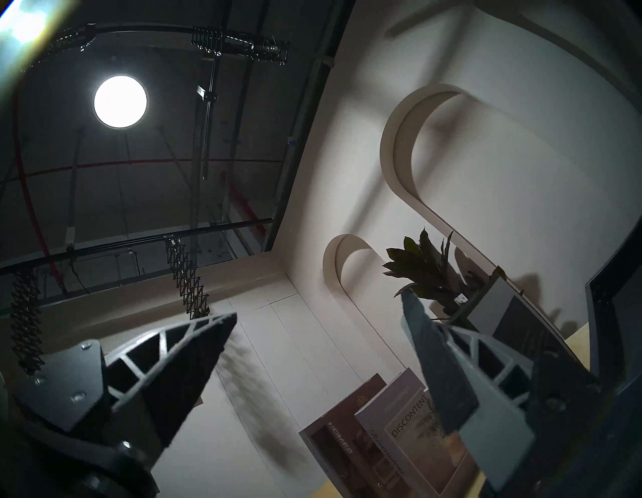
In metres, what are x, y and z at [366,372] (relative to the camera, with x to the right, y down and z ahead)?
(0.490, 1.228, 2.382)

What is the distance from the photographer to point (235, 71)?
9.660ft

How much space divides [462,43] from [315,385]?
2.89m

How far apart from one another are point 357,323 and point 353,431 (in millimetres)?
2028

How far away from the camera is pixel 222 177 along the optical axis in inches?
157.72

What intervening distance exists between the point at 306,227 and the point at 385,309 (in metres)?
1.19

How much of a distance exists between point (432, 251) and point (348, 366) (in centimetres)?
164.3

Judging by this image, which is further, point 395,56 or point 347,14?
point 347,14

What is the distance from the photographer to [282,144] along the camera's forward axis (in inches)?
167.10

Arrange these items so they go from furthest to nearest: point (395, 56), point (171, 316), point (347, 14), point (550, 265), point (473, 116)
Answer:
point (171, 316)
point (347, 14)
point (395, 56)
point (473, 116)
point (550, 265)

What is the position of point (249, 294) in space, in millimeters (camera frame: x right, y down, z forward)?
(-768, 497, 2743)

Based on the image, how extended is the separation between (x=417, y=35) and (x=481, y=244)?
146.9cm

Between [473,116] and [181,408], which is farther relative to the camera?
[473,116]

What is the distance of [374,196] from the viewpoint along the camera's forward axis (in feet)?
6.36

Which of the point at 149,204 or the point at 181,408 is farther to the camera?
the point at 149,204

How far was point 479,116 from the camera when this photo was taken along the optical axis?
138.5 cm

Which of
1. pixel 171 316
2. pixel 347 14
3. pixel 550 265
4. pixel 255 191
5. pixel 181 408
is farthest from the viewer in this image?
pixel 255 191

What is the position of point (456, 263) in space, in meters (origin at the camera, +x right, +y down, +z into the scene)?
(0.903, 0.082, 1.528)

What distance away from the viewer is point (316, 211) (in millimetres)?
2521

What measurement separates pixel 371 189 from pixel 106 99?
220.7 cm

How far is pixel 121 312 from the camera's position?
209.9cm

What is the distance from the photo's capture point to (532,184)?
1.24 m

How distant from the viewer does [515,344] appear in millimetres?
225
